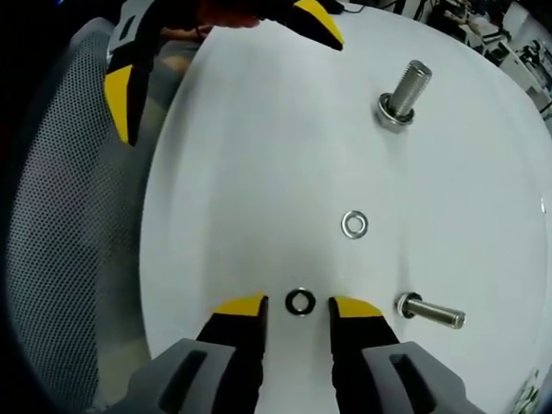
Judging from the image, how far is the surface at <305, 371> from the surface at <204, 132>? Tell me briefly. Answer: Roughly 8.0 inches.
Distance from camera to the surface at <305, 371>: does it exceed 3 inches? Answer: yes
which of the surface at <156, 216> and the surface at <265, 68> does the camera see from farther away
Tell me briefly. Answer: I'd go with the surface at <265, 68>.
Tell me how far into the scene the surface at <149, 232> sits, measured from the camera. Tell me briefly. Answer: The camera is 5.5 inches from the surface at <149, 232>.
